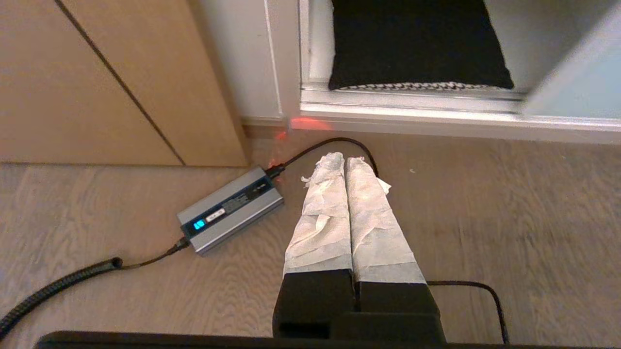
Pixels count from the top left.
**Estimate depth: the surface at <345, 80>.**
From where the picture was taken, the surface at <345, 80> is about 750 mm away.

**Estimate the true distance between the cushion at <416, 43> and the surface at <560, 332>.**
The distance of the cushion at <416, 43> from the surface at <560, 332> is about 712 mm.

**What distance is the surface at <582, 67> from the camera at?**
The camera depth at the surface at <582, 67> is 656 mm.

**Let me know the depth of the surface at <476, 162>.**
Along the camera's viewing axis, the surface at <476, 162> is 818 mm out.

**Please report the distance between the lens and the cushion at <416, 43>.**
The picture puts the cushion at <416, 43> at a depth of 777 mm.

